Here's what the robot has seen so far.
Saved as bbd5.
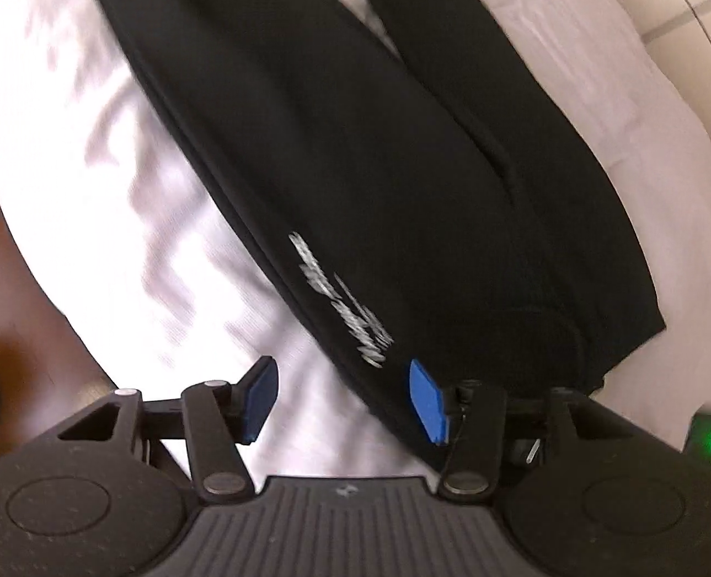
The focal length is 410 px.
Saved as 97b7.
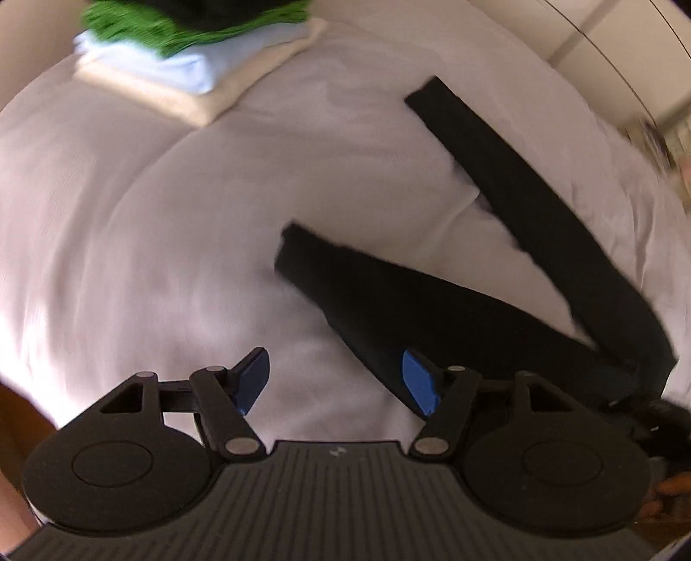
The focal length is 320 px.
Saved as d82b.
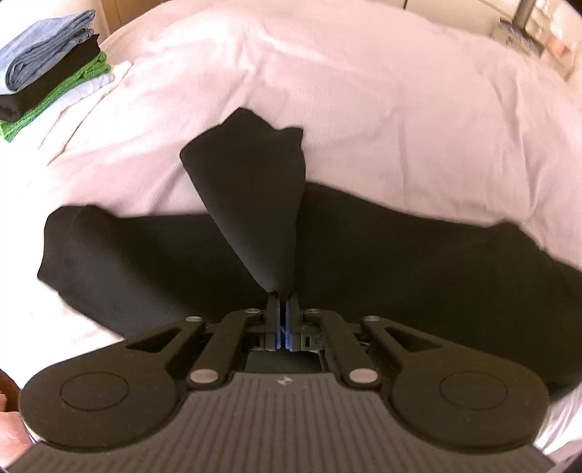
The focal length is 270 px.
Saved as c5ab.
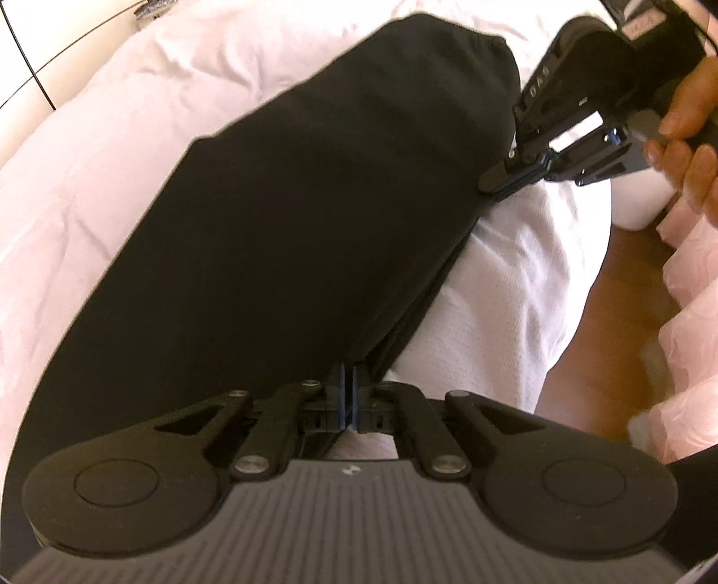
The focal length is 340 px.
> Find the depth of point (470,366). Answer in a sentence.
I'd say 164 mm.
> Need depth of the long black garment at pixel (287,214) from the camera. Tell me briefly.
Depth: 215 mm.
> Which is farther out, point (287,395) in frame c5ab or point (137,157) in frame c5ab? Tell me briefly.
Point (137,157) in frame c5ab, I'd say.
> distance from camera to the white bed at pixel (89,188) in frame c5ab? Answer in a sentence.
That's 350 mm.
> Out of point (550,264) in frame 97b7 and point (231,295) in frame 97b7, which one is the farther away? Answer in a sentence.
Point (550,264) in frame 97b7 is the farther one.
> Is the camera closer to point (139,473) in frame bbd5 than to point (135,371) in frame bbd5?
yep
